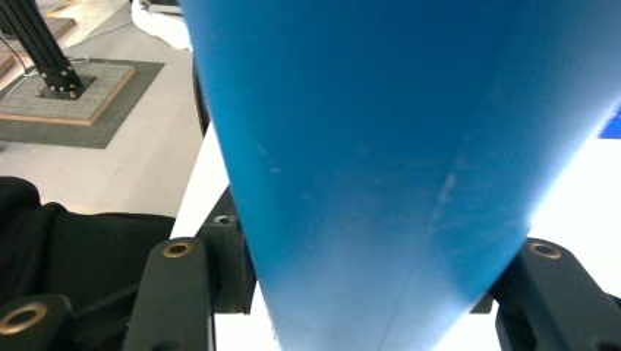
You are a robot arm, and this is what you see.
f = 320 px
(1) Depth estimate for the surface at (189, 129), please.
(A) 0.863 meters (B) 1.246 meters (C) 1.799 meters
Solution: (B) 1.246 meters
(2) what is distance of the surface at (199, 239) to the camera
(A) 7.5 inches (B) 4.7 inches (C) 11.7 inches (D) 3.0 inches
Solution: (D) 3.0 inches
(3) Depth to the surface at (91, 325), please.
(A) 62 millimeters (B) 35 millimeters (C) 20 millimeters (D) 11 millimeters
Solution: (A) 62 millimeters
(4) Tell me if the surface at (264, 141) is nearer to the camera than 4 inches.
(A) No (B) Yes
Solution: (B) Yes
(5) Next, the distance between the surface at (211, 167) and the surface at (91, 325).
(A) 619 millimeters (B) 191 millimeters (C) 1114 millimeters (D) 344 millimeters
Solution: (B) 191 millimeters
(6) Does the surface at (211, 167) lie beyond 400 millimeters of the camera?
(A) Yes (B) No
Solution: (B) No
